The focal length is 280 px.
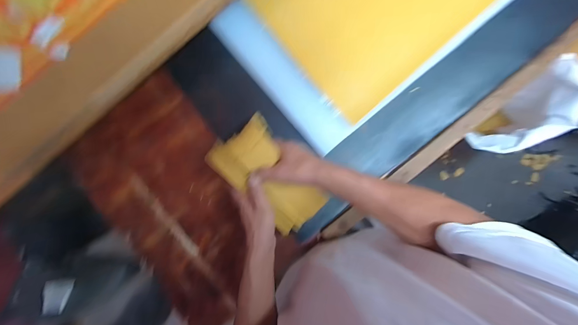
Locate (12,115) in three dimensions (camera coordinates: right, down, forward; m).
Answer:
(-0.451, -0.077, 0.453)

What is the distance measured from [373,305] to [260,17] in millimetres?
557

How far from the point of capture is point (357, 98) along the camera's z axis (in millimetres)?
690

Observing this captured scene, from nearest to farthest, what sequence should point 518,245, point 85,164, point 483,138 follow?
point 518,245 < point 85,164 < point 483,138

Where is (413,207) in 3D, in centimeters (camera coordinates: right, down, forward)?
(17.4, 6.2, 38.7)

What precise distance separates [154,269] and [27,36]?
1.642 ft

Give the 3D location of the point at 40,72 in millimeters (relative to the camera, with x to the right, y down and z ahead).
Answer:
(-382, -139, 427)

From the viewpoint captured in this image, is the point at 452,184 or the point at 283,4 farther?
the point at 452,184

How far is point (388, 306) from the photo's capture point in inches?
11.37

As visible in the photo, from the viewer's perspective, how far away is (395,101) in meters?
0.59

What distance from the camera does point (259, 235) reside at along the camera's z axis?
0.48 meters

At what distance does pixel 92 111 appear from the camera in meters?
0.58

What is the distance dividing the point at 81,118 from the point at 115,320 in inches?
23.52

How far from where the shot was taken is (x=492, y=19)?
1.841ft

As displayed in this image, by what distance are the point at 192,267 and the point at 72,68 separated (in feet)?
1.49

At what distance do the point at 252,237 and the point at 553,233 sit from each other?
1.50 metres

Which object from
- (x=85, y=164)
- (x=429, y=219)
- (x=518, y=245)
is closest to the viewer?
(x=518, y=245)

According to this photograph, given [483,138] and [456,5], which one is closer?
[456,5]

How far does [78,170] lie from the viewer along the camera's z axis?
712 millimetres

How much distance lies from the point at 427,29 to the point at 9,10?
28.76 inches

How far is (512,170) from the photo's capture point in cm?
139.1

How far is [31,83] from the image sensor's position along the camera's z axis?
1.411 feet

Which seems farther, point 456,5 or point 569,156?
point 569,156
